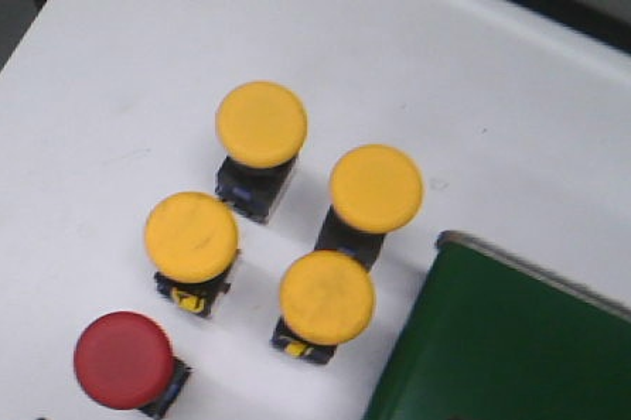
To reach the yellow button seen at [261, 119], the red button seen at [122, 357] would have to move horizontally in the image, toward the right.
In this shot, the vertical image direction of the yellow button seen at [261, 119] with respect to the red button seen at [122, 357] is up.
